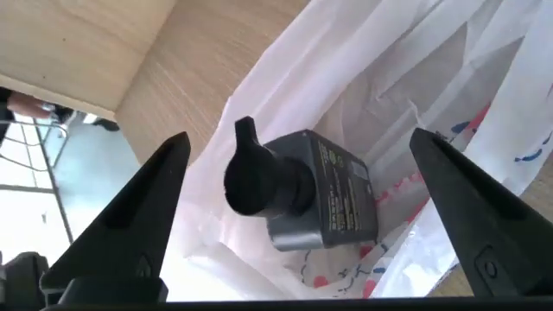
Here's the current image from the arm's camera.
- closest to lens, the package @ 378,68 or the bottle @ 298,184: bottle
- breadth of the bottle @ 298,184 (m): 0.063
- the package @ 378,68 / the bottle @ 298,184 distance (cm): 15.1
